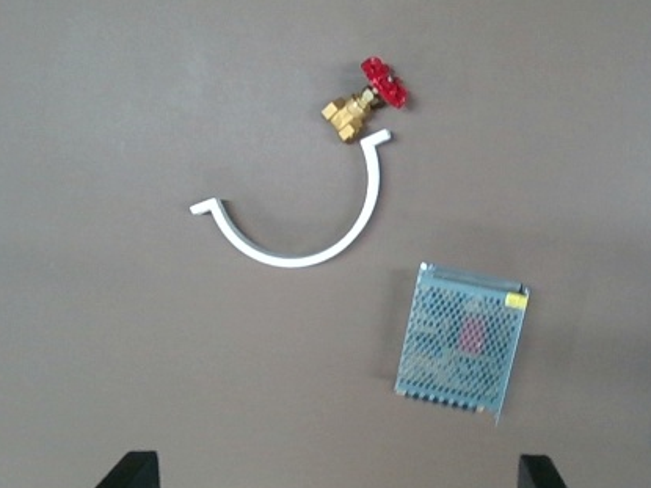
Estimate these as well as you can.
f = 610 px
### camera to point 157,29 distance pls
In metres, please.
0.591 meters

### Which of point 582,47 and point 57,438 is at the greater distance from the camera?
point 57,438

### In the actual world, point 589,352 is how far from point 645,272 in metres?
0.092 meters

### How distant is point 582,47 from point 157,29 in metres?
0.393 meters

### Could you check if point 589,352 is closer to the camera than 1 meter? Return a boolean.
true

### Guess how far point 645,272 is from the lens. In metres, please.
0.542 meters

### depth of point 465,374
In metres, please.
0.546 meters

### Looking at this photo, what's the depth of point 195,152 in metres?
0.600 meters

